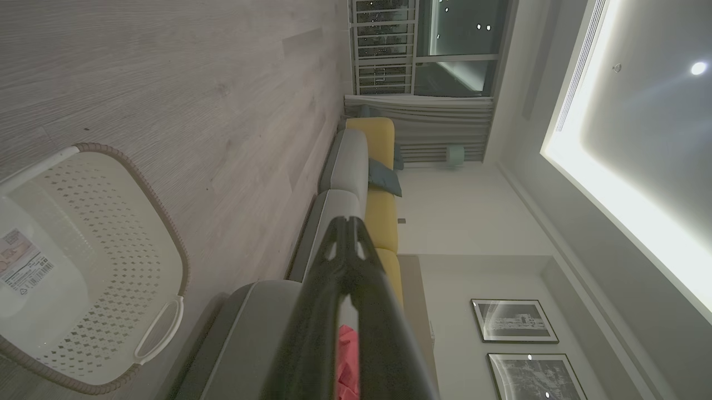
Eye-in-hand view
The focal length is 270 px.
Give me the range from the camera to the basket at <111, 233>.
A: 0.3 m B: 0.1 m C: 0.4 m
C
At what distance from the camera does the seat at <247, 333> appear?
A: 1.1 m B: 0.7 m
B
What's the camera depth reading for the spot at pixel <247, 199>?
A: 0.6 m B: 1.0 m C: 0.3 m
B
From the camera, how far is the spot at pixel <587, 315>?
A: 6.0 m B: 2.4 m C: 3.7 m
B
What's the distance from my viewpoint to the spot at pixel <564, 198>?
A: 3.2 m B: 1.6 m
A
